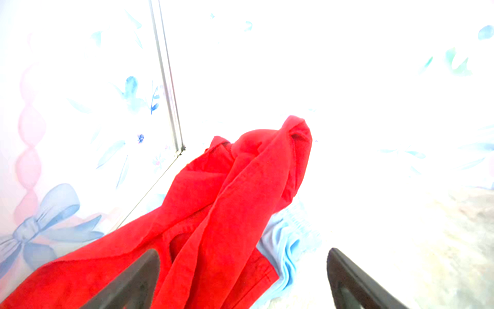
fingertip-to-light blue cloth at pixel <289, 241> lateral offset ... Right by 0.075m.
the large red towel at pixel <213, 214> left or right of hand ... Left.
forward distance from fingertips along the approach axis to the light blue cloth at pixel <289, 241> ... 0.130m.
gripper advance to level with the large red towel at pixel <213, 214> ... 0.107m.
